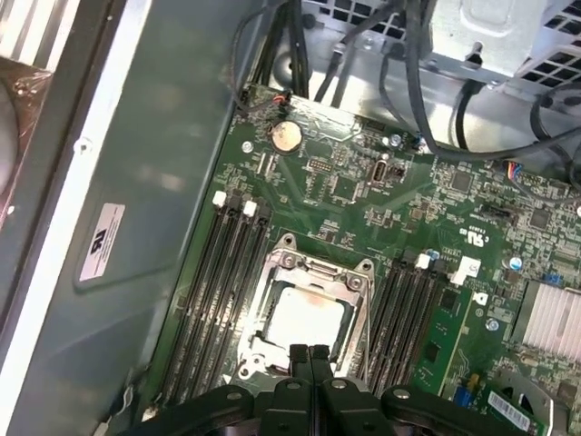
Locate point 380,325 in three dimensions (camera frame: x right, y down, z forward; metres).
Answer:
(0.062, 0.069, 0.240)

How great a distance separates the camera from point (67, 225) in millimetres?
98

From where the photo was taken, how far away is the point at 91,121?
0.098 metres

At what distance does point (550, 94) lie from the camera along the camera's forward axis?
0.833 ft

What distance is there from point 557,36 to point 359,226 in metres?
0.156

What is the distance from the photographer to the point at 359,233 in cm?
24.4

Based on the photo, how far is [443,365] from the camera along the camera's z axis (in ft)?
0.690

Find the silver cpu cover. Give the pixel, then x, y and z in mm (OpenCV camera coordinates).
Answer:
(317,265), at (19, 29, 238)

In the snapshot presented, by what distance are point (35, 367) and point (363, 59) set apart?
0.852 feet

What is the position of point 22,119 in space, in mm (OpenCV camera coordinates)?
(-199, -77, 267)

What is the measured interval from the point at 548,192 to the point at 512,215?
3.0cm

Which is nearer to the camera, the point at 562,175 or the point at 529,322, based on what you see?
the point at 529,322

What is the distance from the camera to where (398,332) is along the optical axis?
0.785 ft

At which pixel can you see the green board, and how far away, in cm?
(344, 219), 24.4 cm

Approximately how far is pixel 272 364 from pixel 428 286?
0.116m

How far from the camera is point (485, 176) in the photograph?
24.4 centimetres

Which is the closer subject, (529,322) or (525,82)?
(529,322)

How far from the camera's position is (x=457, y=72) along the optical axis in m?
0.174
